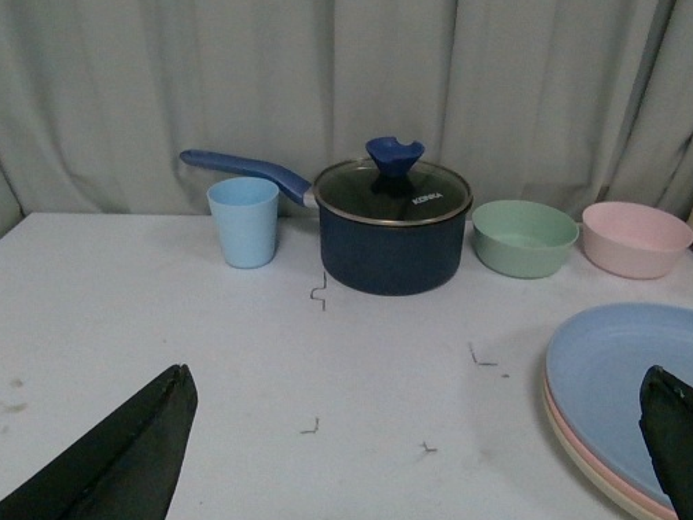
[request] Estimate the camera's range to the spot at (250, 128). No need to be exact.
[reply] 63 cm
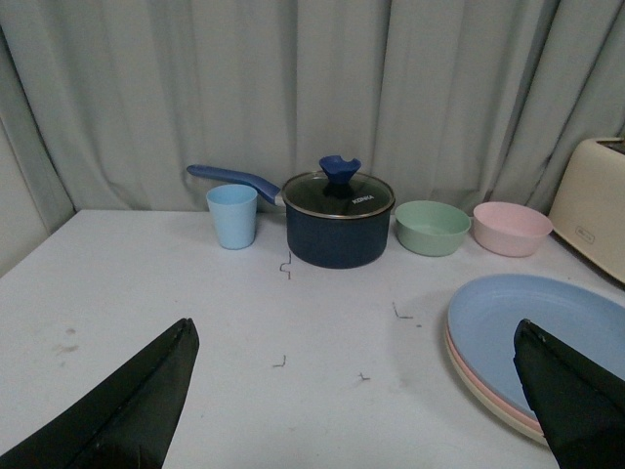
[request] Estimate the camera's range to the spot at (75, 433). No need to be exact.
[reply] 6 cm
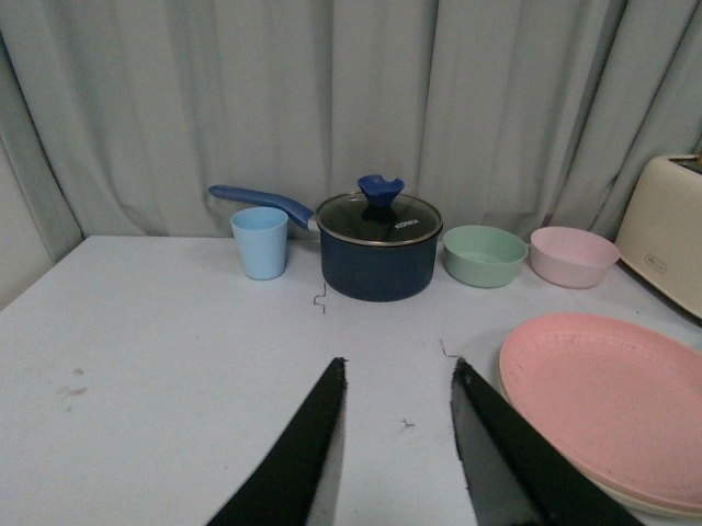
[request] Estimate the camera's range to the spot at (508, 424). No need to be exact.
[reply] 8 cm
